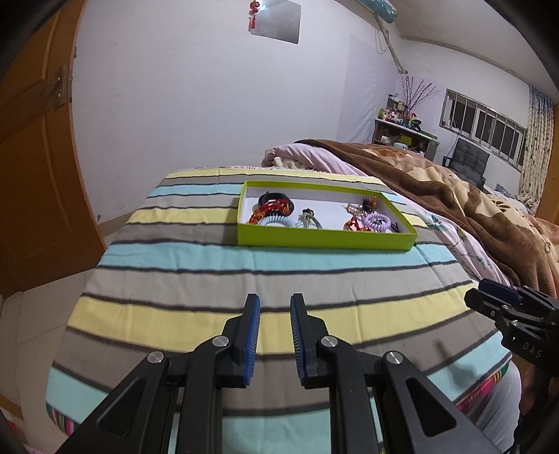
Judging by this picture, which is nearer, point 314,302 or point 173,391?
point 173,391

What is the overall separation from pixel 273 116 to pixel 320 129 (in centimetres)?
51.8

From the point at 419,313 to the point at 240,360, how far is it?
238mm

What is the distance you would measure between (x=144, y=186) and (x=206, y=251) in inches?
45.60

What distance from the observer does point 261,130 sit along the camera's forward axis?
1.367 meters

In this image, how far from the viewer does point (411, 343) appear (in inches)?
7.02

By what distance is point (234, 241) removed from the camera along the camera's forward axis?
29.0cm

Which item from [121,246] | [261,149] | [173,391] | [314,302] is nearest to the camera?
[173,391]

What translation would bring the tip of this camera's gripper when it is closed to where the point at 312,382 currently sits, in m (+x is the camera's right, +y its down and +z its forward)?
(0.013, 0.015, -0.065)

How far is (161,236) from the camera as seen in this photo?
28.0 cm

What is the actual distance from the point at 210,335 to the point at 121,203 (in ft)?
4.254

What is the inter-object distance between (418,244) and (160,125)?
1.303m

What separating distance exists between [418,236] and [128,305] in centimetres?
45.9

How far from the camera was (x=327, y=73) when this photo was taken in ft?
4.390

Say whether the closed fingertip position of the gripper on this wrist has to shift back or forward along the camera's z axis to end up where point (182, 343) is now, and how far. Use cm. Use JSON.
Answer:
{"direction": "forward", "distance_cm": 3.6}

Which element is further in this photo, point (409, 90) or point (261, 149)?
point (409, 90)

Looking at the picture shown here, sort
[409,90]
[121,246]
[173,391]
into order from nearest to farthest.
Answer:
[173,391], [121,246], [409,90]

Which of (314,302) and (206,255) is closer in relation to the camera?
(314,302)

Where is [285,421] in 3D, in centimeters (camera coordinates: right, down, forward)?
(0.6, 13.5, 12.1)

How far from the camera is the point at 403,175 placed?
2.303 feet

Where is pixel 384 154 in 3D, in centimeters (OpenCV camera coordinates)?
(55.4, -46.1, 93.8)

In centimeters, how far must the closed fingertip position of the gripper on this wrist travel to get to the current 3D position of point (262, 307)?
8.7

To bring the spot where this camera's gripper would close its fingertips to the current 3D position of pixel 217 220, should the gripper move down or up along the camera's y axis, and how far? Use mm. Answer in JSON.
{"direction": "up", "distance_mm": 71}

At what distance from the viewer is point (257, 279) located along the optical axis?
0.240 m

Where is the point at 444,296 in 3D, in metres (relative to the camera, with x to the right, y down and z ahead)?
(0.240, 0.076, 0.232)

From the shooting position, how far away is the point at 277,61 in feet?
3.541

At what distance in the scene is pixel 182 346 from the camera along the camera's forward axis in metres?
0.164
